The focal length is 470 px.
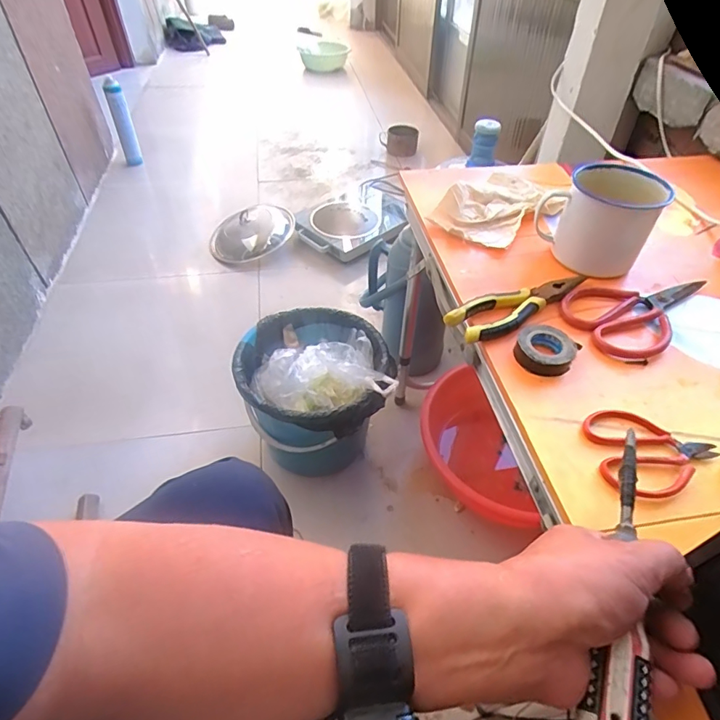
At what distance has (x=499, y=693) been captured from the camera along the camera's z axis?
0.768ft

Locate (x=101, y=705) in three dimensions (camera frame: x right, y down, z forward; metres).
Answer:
(-0.109, 0.145, 0.198)

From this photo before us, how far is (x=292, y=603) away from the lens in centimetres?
22.5

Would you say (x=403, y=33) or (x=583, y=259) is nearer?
(x=583, y=259)

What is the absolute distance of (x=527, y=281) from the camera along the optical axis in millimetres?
551

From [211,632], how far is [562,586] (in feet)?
0.57

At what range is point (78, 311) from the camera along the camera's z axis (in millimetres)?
1429

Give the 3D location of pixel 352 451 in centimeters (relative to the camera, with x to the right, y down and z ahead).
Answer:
(-1.6, 19.6, 101.3)

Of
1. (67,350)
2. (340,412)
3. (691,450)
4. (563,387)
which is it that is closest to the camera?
(691,450)

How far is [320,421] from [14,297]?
0.99 metres

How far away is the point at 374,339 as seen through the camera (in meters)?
0.90

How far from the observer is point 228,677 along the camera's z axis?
208 mm

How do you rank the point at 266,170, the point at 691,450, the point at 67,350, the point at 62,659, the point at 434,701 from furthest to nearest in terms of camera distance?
1. the point at 266,170
2. the point at 67,350
3. the point at 691,450
4. the point at 434,701
5. the point at 62,659

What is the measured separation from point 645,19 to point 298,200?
1121 mm

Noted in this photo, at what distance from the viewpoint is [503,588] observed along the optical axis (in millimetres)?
242

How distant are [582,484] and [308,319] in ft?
2.21

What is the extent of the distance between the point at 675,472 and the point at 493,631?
9.58 inches

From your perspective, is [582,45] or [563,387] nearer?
[563,387]

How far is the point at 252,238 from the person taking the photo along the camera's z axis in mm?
1441

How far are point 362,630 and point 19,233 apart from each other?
1523 mm

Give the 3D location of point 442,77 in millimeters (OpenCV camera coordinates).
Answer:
(337, -1155, 1927)

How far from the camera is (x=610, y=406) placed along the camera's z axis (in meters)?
0.42

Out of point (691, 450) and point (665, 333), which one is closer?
point (691, 450)
